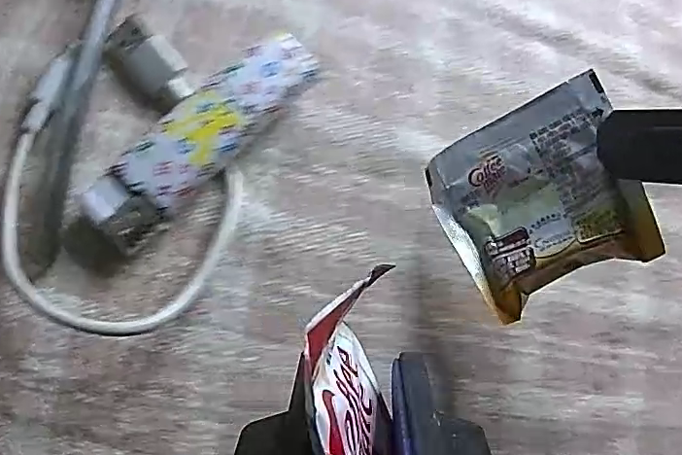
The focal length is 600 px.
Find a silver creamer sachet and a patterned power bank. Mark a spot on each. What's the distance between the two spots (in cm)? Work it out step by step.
Silver creamer sachet: pixel (534, 190), depth ~ 15.9 cm
Patterned power bank: pixel (205, 136), depth ~ 18.0 cm
Gap in the image plane ~ 9.7 cm
Depth gap = 18.0 - 15.9 = 2.1 cm
Total distance = sqrt(gap in the image plane**2 + depth gap**2) = sqrt(9.7**2 + 2.1**2) = 9.9 cm
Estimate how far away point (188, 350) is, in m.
0.17
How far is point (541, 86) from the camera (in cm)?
23.7
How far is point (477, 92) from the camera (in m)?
0.23
